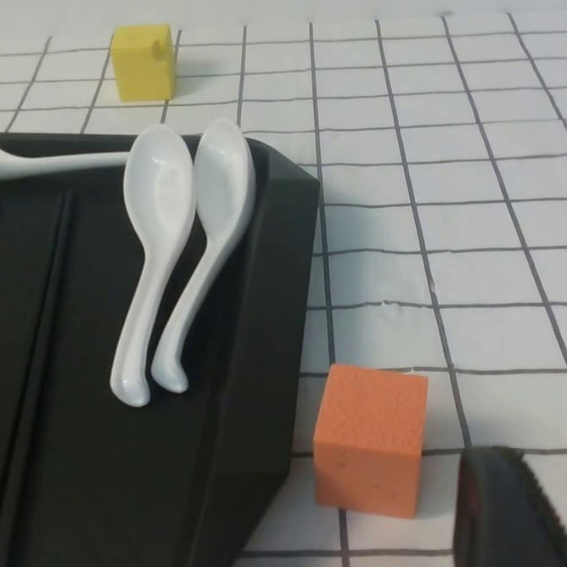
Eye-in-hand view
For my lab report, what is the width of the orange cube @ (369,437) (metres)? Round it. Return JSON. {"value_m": 0.04}
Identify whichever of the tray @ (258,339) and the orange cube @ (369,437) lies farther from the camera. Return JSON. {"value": "tray"}
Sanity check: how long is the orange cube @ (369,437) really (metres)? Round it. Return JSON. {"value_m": 0.05}
